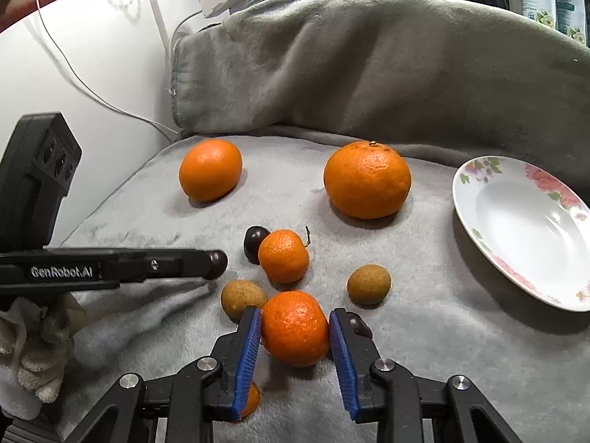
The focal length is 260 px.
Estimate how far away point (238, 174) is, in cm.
27.1
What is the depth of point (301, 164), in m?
0.28
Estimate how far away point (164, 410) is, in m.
0.06
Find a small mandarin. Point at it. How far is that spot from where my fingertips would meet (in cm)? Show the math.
Where the fingertips would meet: pixel (294, 320), depth: about 12.9 cm
Small mandarin: pixel (295, 327), depth: about 11.2 cm
Ahead = object depth - fingertip depth = 11.2 - 12.9 = -1.7 cm
Right of the fingertips: about 0.0 cm
Down from the fingertips: about -0.2 cm
Distance = sqrt(ahead^2 + right^2 + down^2) = sqrt((-1.7)^2 + 0.0^2 + (-0.2)^2) = 1.7 cm
